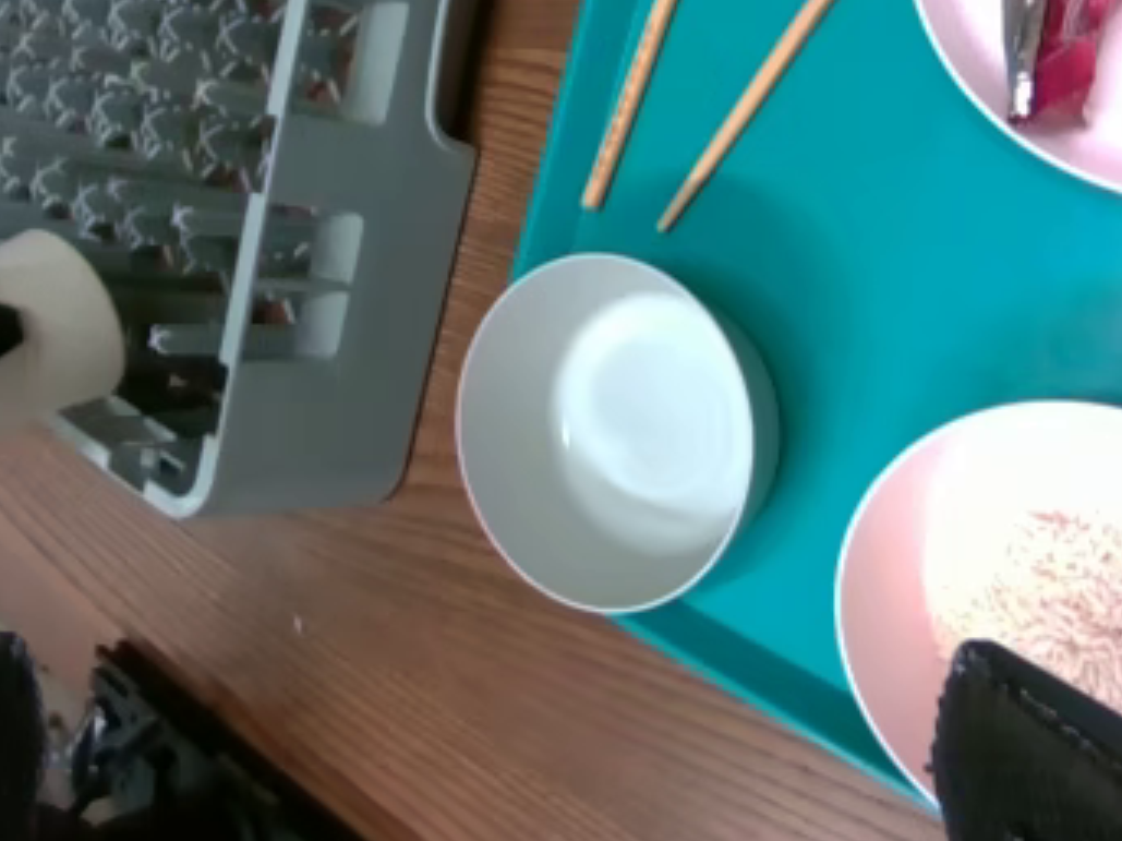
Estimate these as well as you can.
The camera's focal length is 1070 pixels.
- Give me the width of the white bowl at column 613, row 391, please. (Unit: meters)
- I'd estimate 0.114m.
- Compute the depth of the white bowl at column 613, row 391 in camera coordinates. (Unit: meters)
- That's 0.403m.
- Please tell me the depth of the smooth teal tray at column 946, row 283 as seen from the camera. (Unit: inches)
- The depth is 13.0in.
